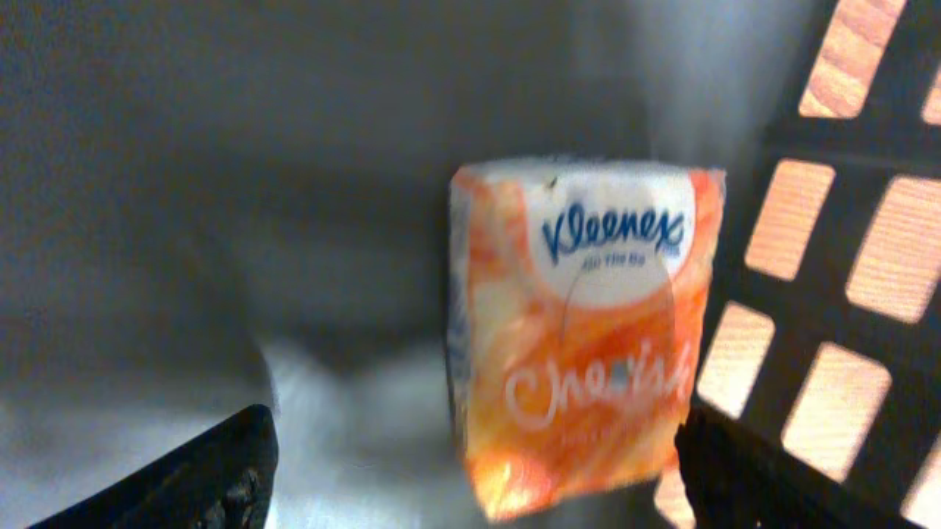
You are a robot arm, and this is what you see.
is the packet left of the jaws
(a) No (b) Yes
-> (a) No
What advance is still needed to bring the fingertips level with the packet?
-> 0.4 in
